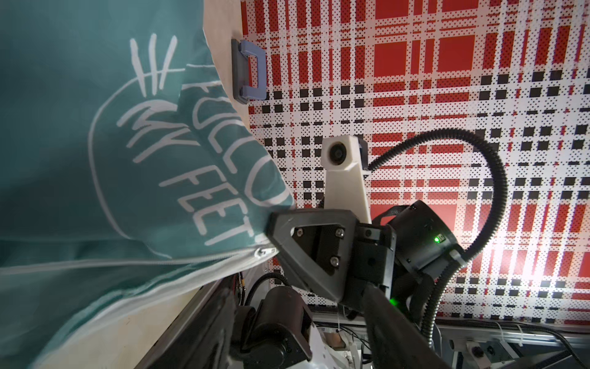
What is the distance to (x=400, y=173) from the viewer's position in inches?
21.14

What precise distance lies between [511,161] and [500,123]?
9.3 cm

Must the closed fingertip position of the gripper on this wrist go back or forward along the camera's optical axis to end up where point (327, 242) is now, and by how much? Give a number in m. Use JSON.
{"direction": "forward", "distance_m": 0.071}

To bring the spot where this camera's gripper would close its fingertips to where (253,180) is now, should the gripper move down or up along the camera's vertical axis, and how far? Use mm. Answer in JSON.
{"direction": "up", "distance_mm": 52}

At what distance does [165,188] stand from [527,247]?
0.800 meters

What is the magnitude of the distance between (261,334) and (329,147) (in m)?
0.225

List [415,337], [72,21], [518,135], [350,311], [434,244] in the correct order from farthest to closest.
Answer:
1. [518,135]
2. [434,244]
3. [350,311]
4. [72,21]
5. [415,337]

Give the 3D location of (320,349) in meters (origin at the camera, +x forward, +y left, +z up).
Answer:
(0.299, -0.036, -0.226)

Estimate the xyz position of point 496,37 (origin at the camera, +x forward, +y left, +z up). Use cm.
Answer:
(45.1, -44.1, 29.7)

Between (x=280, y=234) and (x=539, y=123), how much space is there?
2.233 ft

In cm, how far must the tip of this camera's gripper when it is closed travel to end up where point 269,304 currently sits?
21.6

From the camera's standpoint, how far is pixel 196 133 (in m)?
0.145

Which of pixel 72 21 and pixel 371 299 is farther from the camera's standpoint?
pixel 72 21

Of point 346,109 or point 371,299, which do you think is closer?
point 371,299

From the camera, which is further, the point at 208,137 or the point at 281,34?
the point at 281,34

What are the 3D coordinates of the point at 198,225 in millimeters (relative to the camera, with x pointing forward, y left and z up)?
(107, 51, -21)

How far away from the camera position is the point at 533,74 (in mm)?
455

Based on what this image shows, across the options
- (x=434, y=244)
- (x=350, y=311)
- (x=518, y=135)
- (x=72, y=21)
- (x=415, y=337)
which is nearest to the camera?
(x=415, y=337)

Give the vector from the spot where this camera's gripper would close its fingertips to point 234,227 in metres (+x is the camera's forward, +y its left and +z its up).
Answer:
(0.021, 0.035, 0.027)

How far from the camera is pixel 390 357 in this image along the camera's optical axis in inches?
2.62

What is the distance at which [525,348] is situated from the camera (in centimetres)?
55.1

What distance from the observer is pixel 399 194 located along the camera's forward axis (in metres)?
0.547

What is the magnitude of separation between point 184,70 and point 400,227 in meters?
0.247

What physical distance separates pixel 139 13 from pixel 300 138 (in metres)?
0.445

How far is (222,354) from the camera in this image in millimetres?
83

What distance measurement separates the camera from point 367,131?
530 mm

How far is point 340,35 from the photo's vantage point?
50.0 centimetres
